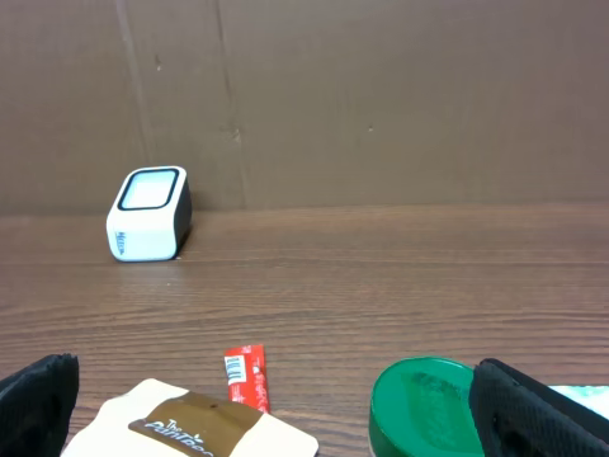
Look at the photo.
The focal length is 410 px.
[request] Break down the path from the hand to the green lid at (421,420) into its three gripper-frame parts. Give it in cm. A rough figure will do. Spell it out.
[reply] seven centimetres right, nine centimetres down, six centimetres forward
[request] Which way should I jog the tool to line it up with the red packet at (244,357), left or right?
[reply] left
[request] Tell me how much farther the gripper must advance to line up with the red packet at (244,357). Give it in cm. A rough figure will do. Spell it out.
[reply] twenty centimetres
